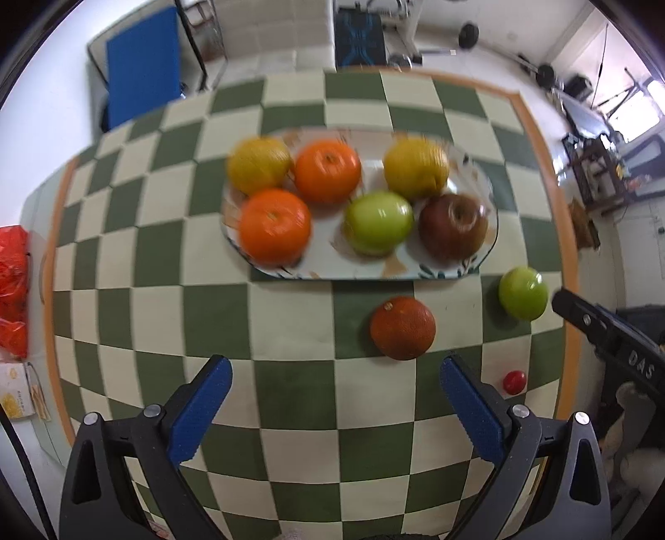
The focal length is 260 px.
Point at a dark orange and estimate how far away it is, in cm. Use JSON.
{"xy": [275, 222], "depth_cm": 18.2}
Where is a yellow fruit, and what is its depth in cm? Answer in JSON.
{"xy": [259, 163], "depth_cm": 18.4}
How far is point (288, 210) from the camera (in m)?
0.186
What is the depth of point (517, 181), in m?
0.254
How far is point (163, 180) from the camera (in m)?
0.243
